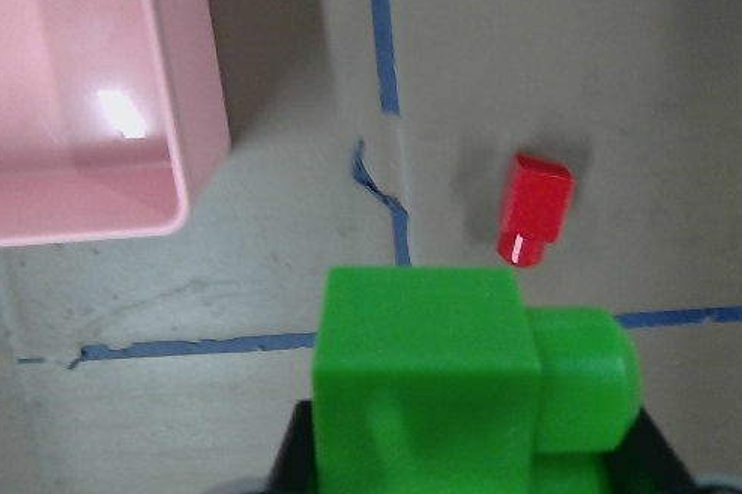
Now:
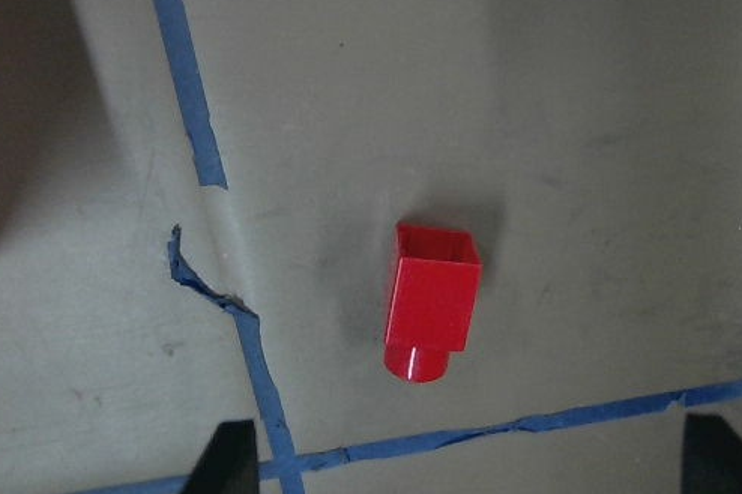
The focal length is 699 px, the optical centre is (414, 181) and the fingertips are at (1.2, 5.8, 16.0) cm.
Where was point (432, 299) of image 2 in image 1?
[536, 198]
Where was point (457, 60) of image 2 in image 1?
[566, 39]
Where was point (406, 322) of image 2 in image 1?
[515, 213]
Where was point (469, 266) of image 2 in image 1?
[565, 179]
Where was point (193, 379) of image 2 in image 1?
[356, 255]
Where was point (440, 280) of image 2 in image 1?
[543, 185]
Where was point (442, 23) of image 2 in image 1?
[558, 11]
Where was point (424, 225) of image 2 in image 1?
[532, 156]
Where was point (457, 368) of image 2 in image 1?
[548, 265]
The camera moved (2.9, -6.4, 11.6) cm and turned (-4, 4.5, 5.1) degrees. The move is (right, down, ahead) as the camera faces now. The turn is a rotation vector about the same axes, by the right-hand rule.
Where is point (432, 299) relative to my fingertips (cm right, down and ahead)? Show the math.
Match in image 1: (536, 198)
Lens distortion: small
Without the rotation = (536, 198) rotated by (4, -4.5, -5.1) degrees = (479, 141)
Parallax in y = 141 - 299 = -158 px
Pixels from centre = 141 - 181 = -40 px
Depth = (focal length * move down - pixels from centre * move ahead) / parallax = (699 * (-6.4) - (-40) * 11.6) / (-158) = (-4473.6 - (-464)) / (-158) = -4009.6 / (-158) = 25.4 cm
Right of the camera = (x - centre x) * depth / focal length = (432 - 414) * 25.4 / 699 = 0.7 cm
Down from the camera = (y - centre y) * depth / focal length = (299 - 181) * 25.4 / 699 = 4.3 cm
From the fingertips = (right, down, depth) - fingertips = (0.7, 4.3, 25.4) - (1.2, 5.8, 16.0) = (-0.5, -1.5, 9.4) cm
If I closed now, would that point be between the fingertips? no
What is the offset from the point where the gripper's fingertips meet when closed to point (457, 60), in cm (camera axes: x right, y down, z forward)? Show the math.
Match in image 1: (566, 39)
Lens distortion: small
Without the rotation = (566, 39) rotated by (4, -4.5, -5.1) degrees = (496, -21)
Parallax in y = -21 - 60 = -81 px
Pixels from centre = -21 - 181 = -202 px
Depth = (focal length * move down - pixels from centre * move ahead) / parallax = (699 * (-6.4) - (-202) * 11.6) / (-81) = (-4473.6 - (-2343.2)) / (-81) = -2130.4 / (-81) = 26.3 cm
Right of the camera = (x - centre x) * depth / focal length = (457 - 414) * 26.3 / 699 = 1.6 cm
Down from the camera = (y - centre y) * depth / focal length = (60 - 181) * 26.3 / 699 = -4.6 cm
From the fingertips = (right, down, depth) - fingertips = (1.6, -4.6, 26.3) - (1.2, 5.8, 16.0) = (0.4, -10.4, 10.3) cm
If I closed now, would that point be between the fingertips? no
